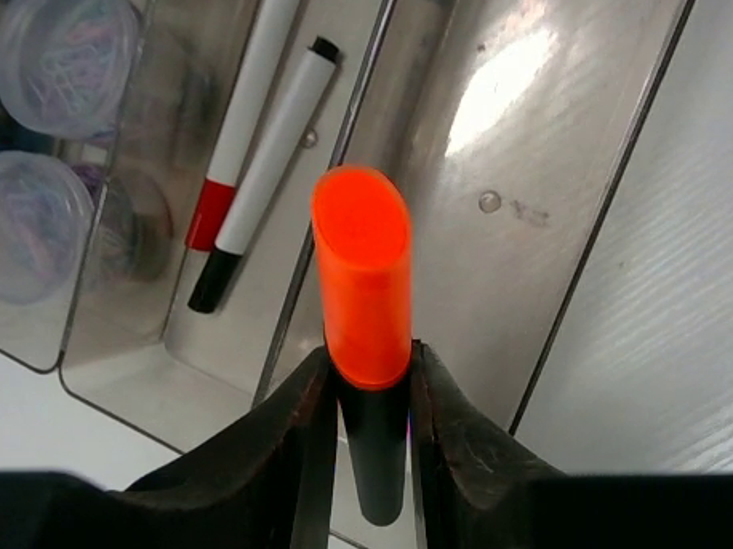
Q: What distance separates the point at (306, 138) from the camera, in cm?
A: 25.9 centimeters
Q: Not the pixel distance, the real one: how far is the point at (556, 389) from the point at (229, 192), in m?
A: 0.152 meters
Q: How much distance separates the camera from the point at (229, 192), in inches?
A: 10.4 inches
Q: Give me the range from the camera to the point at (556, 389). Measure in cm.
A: 23.5 centimeters
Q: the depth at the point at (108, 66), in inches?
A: 9.0 inches
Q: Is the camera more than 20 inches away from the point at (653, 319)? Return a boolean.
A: False
